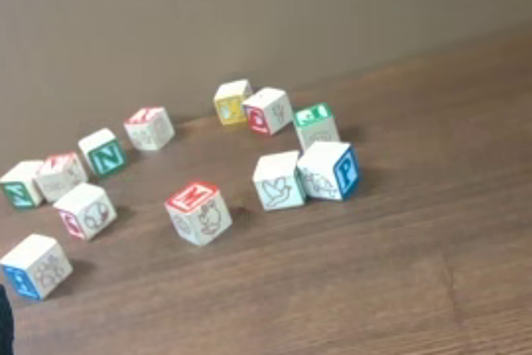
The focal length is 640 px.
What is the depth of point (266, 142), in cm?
55.5
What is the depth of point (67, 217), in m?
0.486
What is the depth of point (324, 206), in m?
0.447
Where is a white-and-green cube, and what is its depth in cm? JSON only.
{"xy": [316, 121], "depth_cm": 50.1}
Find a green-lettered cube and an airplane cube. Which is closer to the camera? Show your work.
Green-lettered cube: at (18, 184), depth ≈ 55.8 cm
Airplane cube: at (36, 265), depth ≈ 43.3 cm
Compare the depths: 43.3 < 55.8
Closer to the camera: airplane cube
